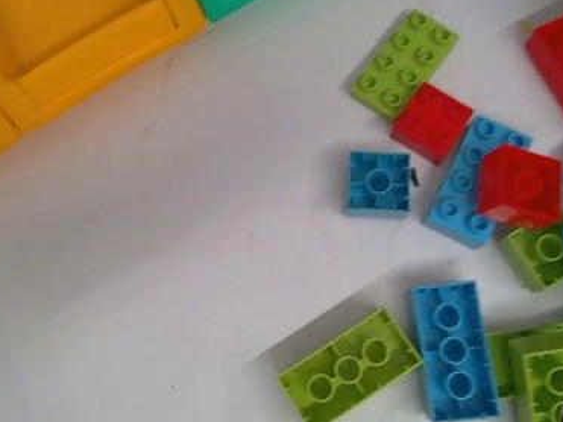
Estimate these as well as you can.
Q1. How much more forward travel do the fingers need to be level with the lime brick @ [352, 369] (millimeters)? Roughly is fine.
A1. 152

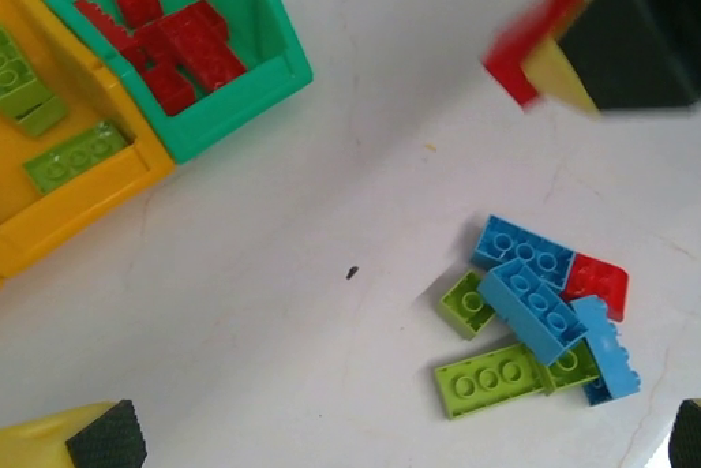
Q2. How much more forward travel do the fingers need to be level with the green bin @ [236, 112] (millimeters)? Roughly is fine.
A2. 300

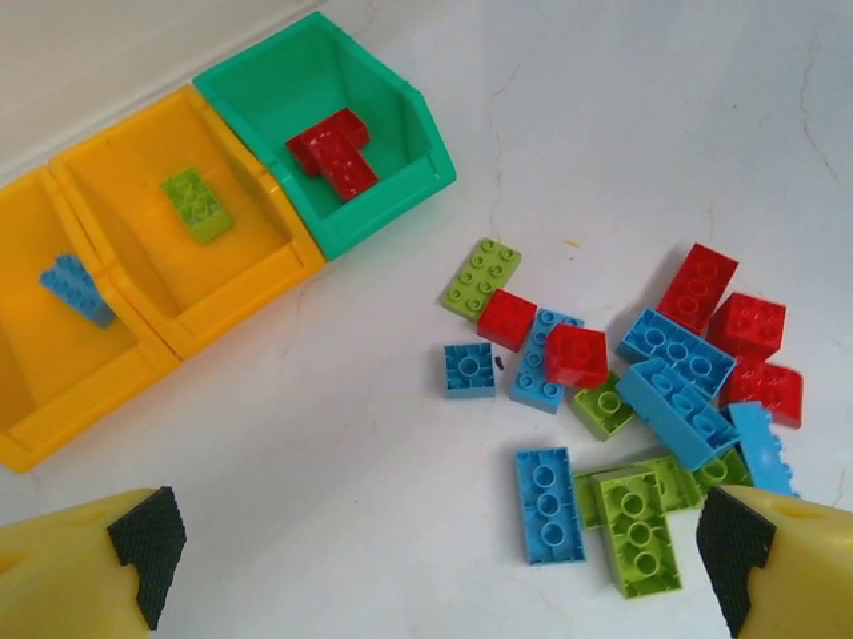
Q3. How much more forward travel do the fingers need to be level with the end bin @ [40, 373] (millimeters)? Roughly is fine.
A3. 262

